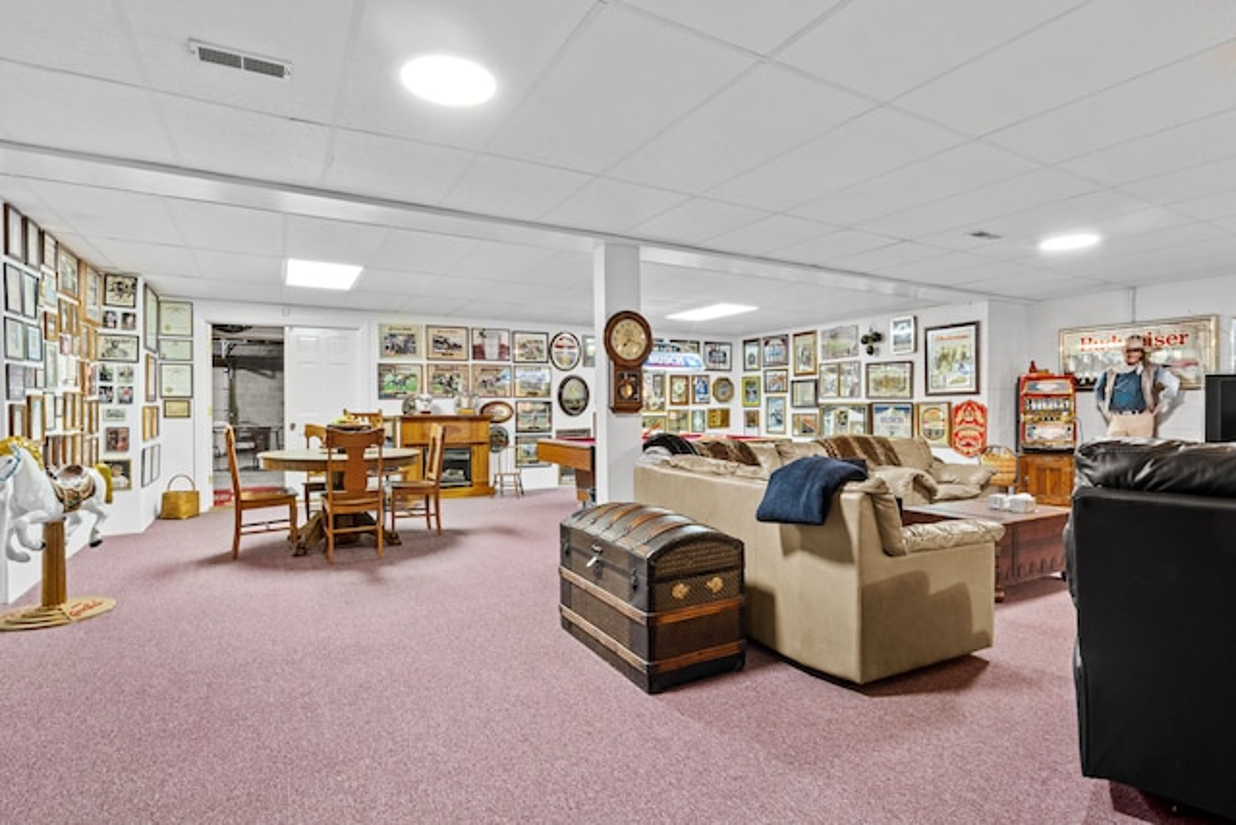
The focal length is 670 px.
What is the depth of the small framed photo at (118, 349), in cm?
644.1
